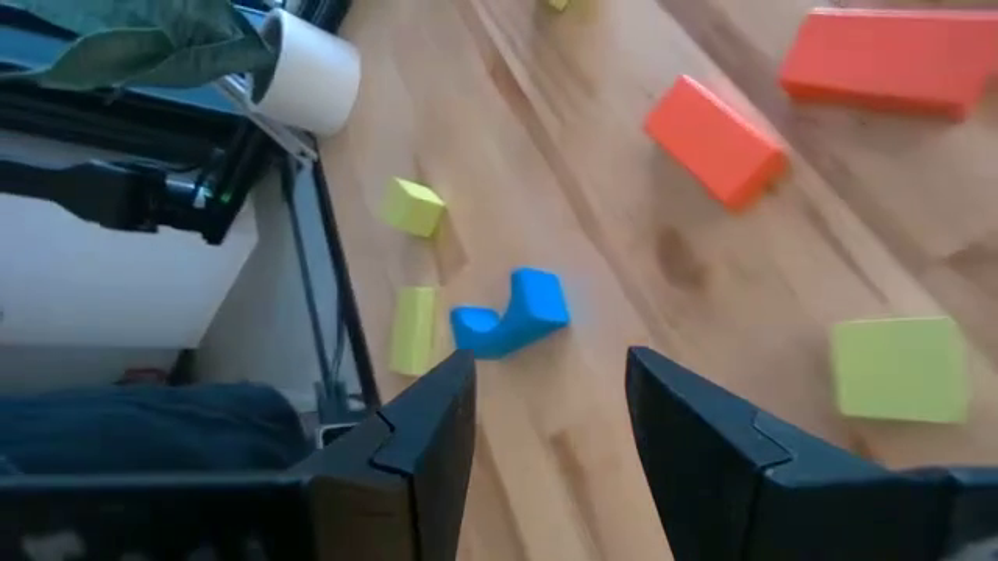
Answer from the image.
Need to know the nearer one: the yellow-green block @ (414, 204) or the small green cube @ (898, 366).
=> small green cube
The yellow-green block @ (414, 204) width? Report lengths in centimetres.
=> 4.0
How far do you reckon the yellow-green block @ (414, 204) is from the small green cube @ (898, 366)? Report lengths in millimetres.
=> 282
